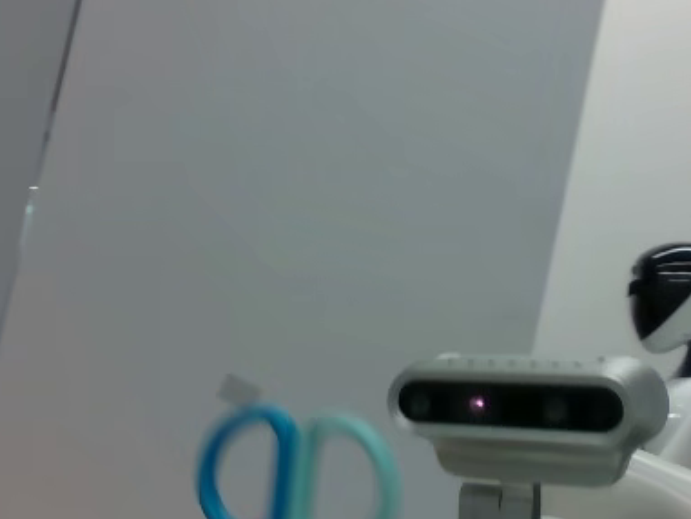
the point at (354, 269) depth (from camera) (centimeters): 82.4
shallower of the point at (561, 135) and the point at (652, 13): point at (561, 135)
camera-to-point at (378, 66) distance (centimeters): 83.8
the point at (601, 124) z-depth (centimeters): 264.4
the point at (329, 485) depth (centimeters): 80.9
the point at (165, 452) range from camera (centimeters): 82.3
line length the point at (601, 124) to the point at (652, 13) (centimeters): 28.2
